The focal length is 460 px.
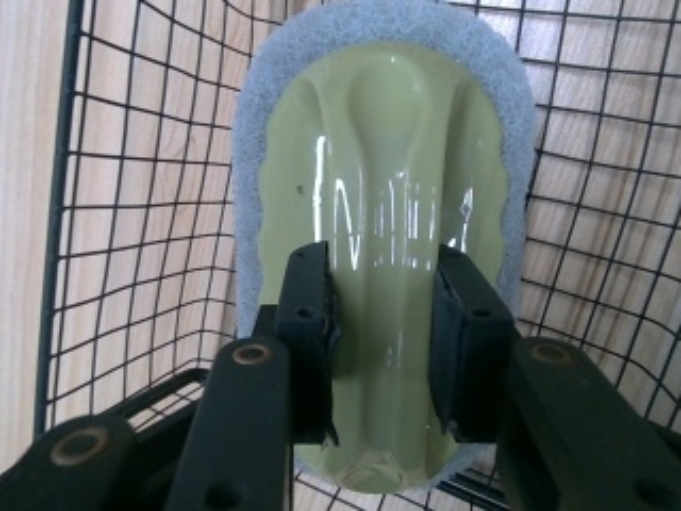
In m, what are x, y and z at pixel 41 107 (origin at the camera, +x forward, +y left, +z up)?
(0.212, 0.141, 0.070)

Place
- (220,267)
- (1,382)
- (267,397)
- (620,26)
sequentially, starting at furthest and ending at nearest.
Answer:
(1,382), (220,267), (620,26), (267,397)

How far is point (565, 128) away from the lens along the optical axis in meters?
0.139

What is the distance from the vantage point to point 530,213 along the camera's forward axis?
145 millimetres

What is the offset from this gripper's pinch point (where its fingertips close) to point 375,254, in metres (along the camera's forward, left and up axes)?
(-0.024, 0.000, 0.008)

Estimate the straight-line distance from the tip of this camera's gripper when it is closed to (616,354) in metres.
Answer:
0.082

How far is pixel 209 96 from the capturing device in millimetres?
178

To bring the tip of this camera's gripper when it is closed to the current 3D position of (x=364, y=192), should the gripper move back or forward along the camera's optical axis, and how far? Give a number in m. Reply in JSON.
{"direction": "back", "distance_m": 0.025}

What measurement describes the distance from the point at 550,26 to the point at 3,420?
0.321 meters

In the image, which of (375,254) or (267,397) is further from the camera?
(375,254)

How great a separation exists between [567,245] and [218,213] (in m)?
0.126

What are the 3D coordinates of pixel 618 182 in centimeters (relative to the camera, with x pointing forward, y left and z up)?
(13.6, -8.1, 2.1)

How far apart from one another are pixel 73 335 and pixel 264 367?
7.85 inches

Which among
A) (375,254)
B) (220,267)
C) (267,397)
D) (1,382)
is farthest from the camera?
(1,382)

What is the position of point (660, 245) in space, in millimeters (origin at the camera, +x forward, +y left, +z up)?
(135, -92, 3)

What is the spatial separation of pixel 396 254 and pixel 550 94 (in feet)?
0.282

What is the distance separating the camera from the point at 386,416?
9.2cm

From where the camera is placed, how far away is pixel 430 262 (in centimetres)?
9.0

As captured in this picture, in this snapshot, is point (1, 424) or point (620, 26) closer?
point (620, 26)

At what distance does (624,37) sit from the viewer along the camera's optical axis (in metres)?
0.130

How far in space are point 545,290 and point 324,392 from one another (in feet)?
0.319

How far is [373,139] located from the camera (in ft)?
0.292

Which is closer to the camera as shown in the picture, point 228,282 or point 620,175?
point 620,175

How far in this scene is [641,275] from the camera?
0.137 meters

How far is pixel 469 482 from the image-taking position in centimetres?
15.2

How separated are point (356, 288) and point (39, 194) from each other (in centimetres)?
20.1

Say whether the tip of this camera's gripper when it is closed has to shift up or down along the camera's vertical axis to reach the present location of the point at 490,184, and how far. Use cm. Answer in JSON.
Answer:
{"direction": "up", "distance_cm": 2.3}
